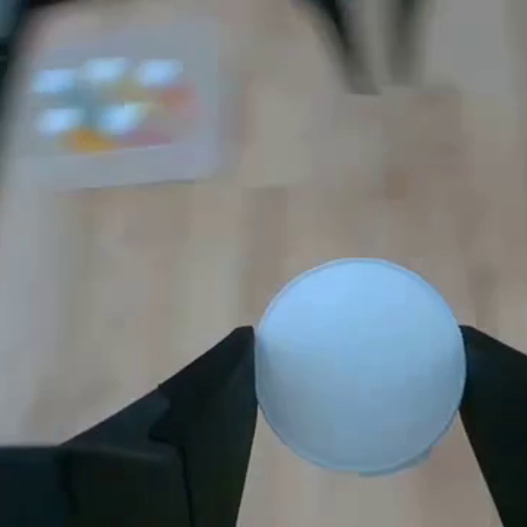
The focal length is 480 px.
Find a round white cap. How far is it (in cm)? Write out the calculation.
Pixel: (354, 365)
Endpoints: (360, 258), (360, 473)
Size in the image = 473 - 258 = 215 px
Actual size ≈ 4.3 cm
Depth = focal length * actual size / size in the image = 480 * 4.3 / 215 = 9.6 cm
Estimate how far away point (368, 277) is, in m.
0.10
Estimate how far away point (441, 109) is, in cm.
38.0
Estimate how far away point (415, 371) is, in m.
0.09
